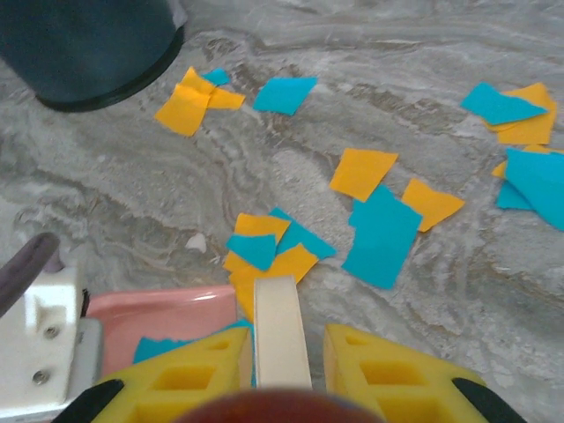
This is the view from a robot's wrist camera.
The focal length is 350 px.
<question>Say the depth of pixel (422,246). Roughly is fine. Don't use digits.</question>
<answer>Twenty-eight centimetres.</answer>
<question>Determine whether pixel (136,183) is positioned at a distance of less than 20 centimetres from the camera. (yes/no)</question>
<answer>No.</answer>
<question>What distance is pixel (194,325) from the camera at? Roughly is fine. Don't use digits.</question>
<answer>Twenty-eight centimetres.</answer>
